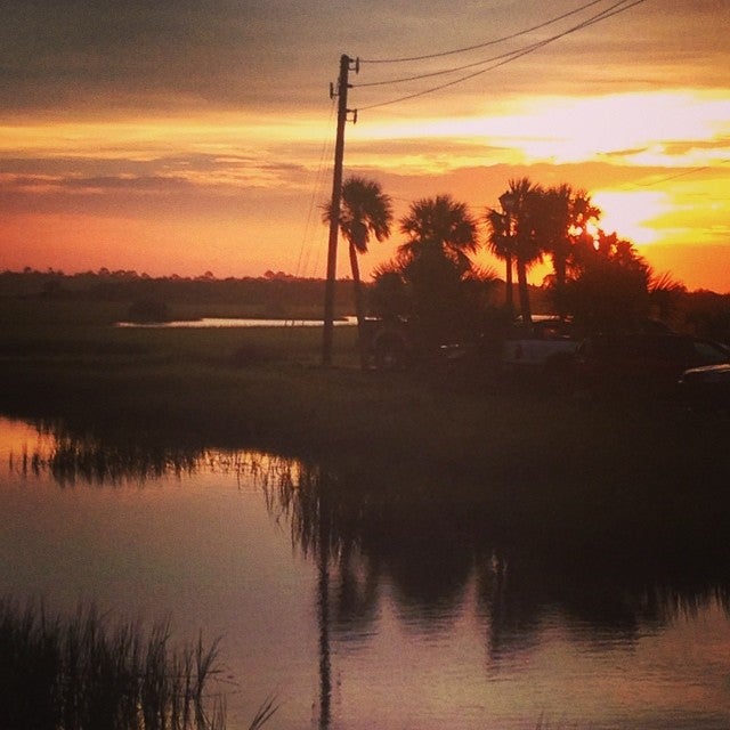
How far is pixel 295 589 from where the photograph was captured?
14031 mm

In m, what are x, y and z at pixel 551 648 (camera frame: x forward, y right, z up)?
(11.57, 1.56, -2.37)

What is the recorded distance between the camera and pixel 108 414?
35031 mm

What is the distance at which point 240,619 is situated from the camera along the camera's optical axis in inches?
493

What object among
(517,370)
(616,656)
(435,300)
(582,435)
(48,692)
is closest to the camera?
(48,692)

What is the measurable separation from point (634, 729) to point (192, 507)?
1152 centimetres

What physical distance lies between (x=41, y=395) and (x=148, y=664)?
108 feet

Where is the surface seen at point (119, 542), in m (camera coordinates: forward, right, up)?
(16.77, -2.98, -2.15)

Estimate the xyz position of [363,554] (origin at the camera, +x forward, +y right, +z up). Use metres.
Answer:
(15.98, -0.02, -2.20)

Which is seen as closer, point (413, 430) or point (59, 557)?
point (59, 557)

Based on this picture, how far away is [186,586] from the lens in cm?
1402

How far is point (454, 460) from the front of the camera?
2398 cm

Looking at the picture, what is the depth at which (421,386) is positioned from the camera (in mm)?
42750

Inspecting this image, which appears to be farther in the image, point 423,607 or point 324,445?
point 324,445

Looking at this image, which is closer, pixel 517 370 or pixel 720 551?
pixel 720 551

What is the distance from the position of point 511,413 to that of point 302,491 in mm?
11968

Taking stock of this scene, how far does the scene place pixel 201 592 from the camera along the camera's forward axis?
13766 millimetres

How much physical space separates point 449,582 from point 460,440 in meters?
12.1

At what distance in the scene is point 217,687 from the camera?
33.9ft

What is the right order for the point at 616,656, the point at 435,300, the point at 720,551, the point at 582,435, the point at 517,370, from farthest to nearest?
1. the point at 435,300
2. the point at 517,370
3. the point at 582,435
4. the point at 720,551
5. the point at 616,656

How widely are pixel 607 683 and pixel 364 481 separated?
11.9m

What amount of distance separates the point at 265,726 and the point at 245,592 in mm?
4362

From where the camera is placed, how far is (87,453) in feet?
84.8
